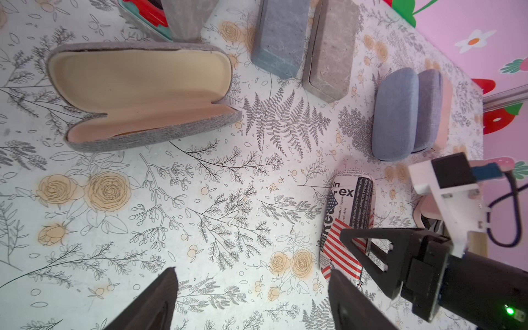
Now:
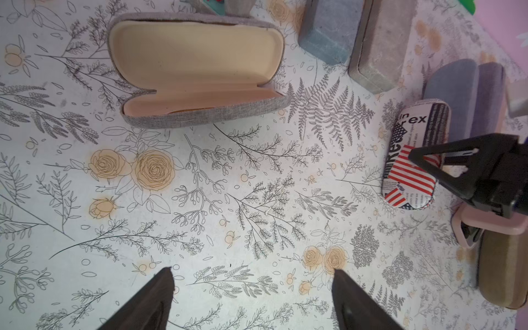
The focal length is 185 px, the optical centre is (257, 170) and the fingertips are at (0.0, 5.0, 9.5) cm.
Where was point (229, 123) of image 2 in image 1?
[186, 139]
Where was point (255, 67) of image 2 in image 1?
[207, 86]
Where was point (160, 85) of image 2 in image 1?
[111, 109]
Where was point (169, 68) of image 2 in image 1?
[120, 92]
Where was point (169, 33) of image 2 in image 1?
[113, 60]
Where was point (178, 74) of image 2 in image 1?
[128, 96]
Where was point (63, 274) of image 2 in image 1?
[10, 307]
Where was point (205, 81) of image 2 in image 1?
[158, 102]
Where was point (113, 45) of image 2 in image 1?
[55, 74]
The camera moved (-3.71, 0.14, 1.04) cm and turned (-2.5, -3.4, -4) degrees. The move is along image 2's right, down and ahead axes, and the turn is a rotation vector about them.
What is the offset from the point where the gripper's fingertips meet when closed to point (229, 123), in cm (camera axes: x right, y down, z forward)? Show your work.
Same point in image 1: (186, 139)
Lens distortion: small
Corrected for the turn = (186, 139) rotated by (2.5, 3.4, 4) degrees = (200, 127)
Parallax in x = 200 - 229 = -29 px
Pixels from centre = 200 - 257 = -57 px
Depth = (focal length × move right - pixels from centre × move ahead) / parallax = (185 × (-3.71) - (-57) × 1.04) / (-29) = (-686.35 - (-59.28)) / (-29) = -627.07 / (-29) = 21.6 cm
Right of the camera ≈ -3.3 cm
Down from the camera ≈ -5.2 cm
Offset = (right, down, depth) - fingertips = (-3.3, -5.2, 21.6) - (0.0, 5.0, 9.5) = (-3.3, -10.2, 12.1) cm
If I closed now, would that point be between the fingertips? no
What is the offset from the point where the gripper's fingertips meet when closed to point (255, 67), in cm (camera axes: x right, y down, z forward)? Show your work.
Same point in image 1: (207, 86)
Lens distortion: small
Corrected for the turn = (207, 86) rotated by (2.5, 3.4, 4) degrees = (224, 74)
Parallax in x = 224 - 255 = -31 px
Pixels from centre = 224 - 257 = -33 px
Depth = (focal length × move right - pixels from centre × move ahead) / parallax = (185 × (-3.71) - (-33) × 1.04) / (-31) = (-686.35 - (-34.32)) / (-31) = -652.03 / (-31) = 21.0 cm
Right of the camera ≈ -0.3 cm
Down from the camera ≈ -11.0 cm
Offset = (right, down, depth) - fingertips = (-0.3, -11.0, 21.0) - (0.0, 5.0, 9.5) = (-0.3, -16.0, 11.5) cm
If I closed now, would that point be between the fingertips? no
